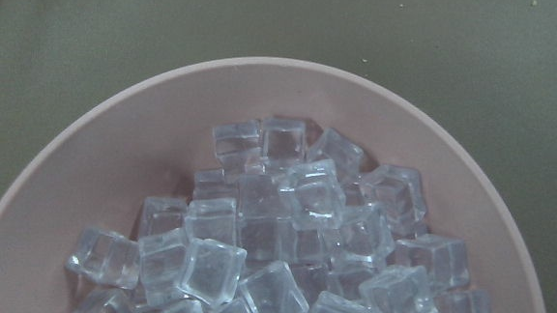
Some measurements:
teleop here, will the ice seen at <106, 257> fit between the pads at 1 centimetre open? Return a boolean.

False

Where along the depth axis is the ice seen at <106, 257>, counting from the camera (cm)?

19.9

